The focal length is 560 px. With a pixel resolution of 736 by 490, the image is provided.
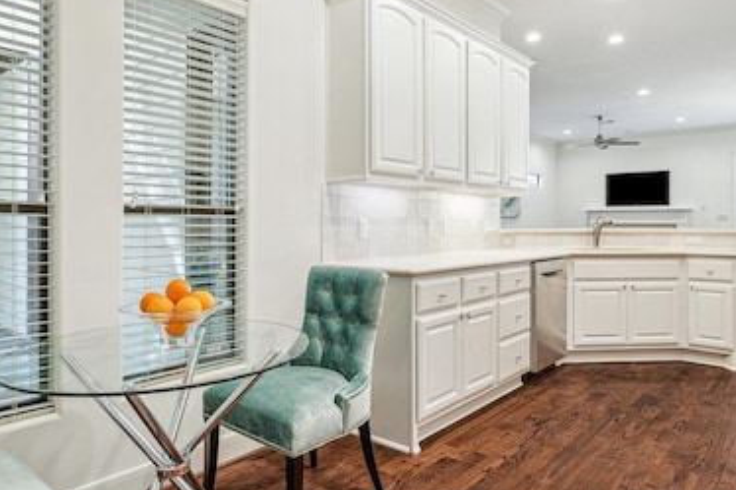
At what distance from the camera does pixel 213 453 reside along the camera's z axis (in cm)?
233

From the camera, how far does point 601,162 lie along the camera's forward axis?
11.4 metres

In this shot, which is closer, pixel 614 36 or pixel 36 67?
pixel 36 67

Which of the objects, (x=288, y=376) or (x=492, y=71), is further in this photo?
(x=492, y=71)

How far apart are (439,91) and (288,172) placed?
119cm

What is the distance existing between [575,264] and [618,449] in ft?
6.12

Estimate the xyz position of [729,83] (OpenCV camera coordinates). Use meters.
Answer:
(4.67, -2.08, 7.04)

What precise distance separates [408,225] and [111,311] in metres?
2.06

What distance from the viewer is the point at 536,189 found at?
10797 millimetres

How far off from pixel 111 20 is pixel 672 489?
301 cm

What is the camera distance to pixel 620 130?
10.6 m

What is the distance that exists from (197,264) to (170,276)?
15 cm

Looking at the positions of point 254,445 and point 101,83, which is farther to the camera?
point 254,445

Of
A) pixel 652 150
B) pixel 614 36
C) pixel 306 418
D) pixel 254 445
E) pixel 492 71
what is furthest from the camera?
pixel 652 150

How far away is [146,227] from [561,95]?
6763 mm

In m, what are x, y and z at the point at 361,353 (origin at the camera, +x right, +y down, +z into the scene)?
(-0.02, 0.44, 2.31)

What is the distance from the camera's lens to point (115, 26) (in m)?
2.27

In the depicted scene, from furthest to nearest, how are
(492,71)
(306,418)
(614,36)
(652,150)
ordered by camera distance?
1. (652,150)
2. (614,36)
3. (492,71)
4. (306,418)

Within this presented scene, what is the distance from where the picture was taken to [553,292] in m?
4.12

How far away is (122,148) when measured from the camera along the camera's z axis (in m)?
2.31

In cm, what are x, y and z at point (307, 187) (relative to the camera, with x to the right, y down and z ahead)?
(-32, -31, 307)

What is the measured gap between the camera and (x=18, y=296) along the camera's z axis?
2.13 m

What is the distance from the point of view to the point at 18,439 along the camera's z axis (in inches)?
81.5
